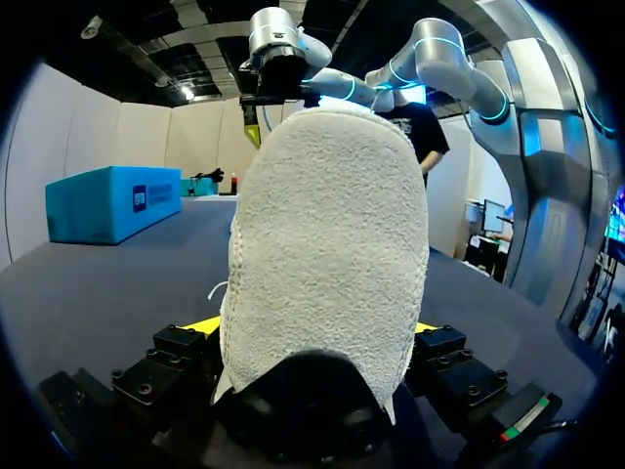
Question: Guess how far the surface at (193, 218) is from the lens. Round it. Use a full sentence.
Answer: The distance between the lens and the surface at (193, 218) is 49 centimetres.

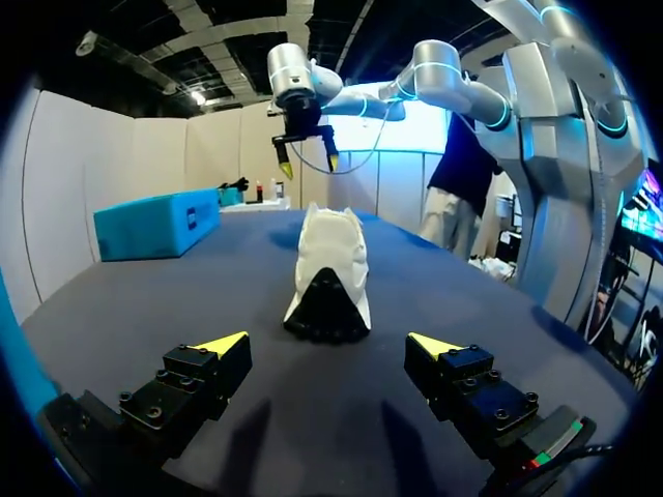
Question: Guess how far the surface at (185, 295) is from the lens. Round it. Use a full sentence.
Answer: The distance between the lens and the surface at (185, 295) is 27 centimetres.

